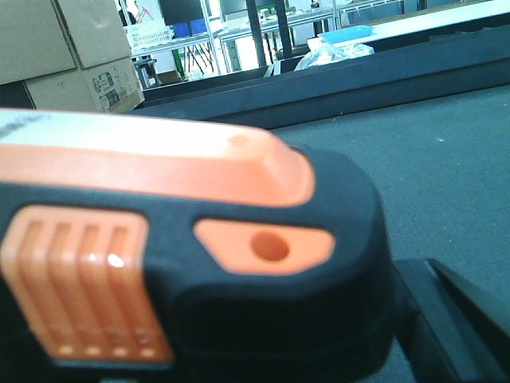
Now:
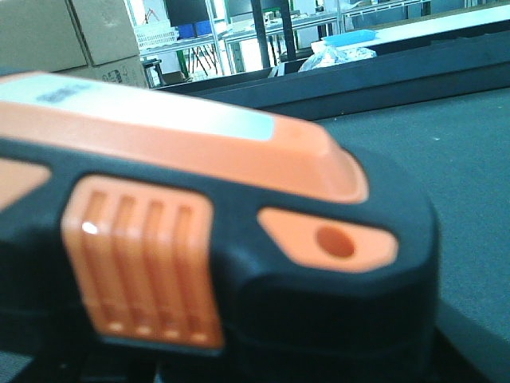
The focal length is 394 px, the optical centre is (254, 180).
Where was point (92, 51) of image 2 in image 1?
[80, 53]
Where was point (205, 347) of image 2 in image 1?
moved
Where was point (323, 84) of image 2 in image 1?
[321, 84]
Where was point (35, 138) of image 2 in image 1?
out of view
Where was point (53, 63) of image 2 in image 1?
[40, 67]
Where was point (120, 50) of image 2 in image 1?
[111, 52]
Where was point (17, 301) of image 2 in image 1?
out of view
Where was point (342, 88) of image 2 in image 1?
[340, 88]
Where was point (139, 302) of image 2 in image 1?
moved
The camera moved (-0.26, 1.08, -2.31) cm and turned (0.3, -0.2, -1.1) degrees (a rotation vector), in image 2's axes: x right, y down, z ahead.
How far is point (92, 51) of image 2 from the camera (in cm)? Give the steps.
In image 1: (80, 53)
Lens distortion: small
Corrected for the turn = (80, 53) rotated by (-0.3, 0.2, 1.1) degrees = (84, 52)
Shift in x = 84 − 92 = -8 px, too small to triangulate
Estimated depth ≈ 74.2 cm
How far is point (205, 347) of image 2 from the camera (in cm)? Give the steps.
In image 1: it moved, so can't triangulate
Estimated depth ≈ 6.6 cm
